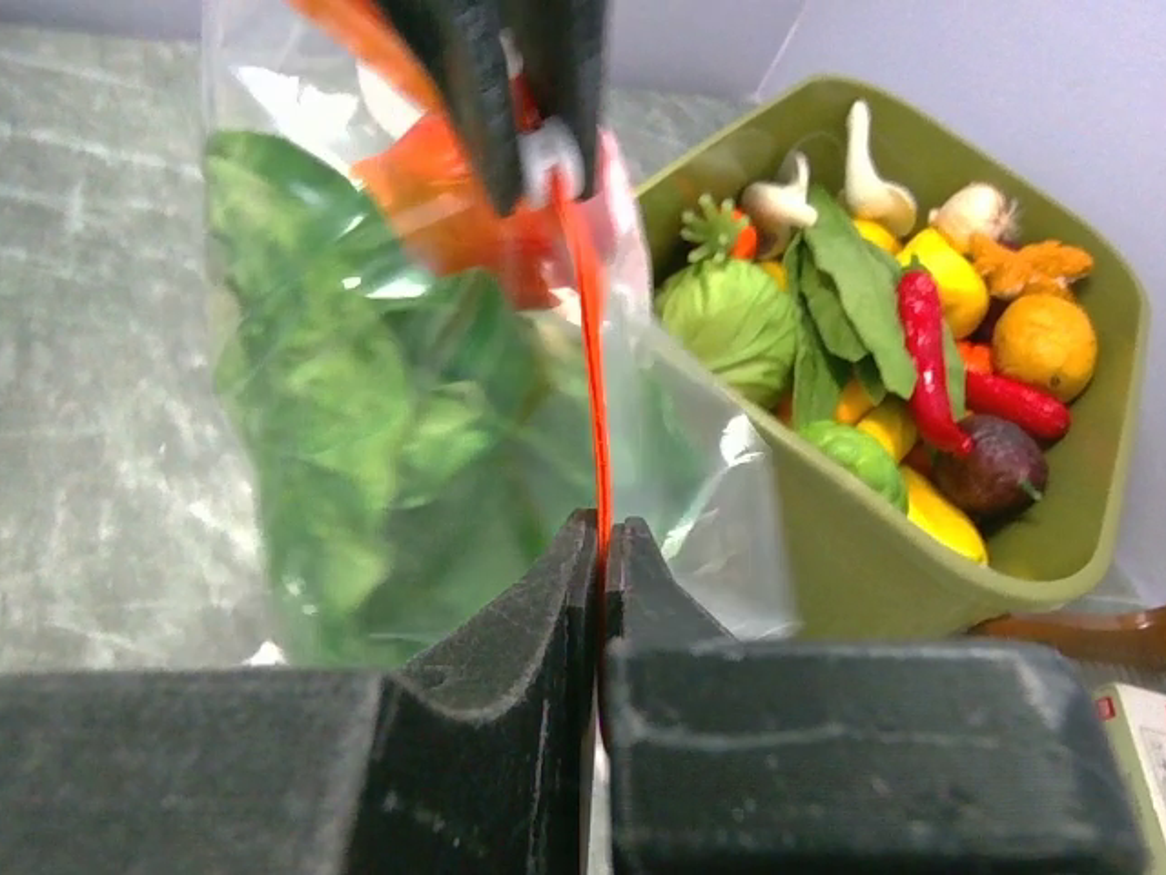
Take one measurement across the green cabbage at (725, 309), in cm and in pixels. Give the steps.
True size ≈ 8.5 cm
Opposite edges: (684, 270), (792, 373)
Size in pixels = √((792 − 684)² + (373 − 270)²) = 149 px
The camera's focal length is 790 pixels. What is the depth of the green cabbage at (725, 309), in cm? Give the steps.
Depth = focal length × true size / size in pixels = 790 × 8.5 / 149 = 45.1 cm
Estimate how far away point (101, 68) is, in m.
0.556
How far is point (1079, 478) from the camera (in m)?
0.413
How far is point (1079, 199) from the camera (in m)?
0.608
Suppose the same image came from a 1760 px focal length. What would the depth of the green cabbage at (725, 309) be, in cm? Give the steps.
Depth = focal length × true size / size in pixels = 1760 × 8.5 / 149 = 100.4 cm
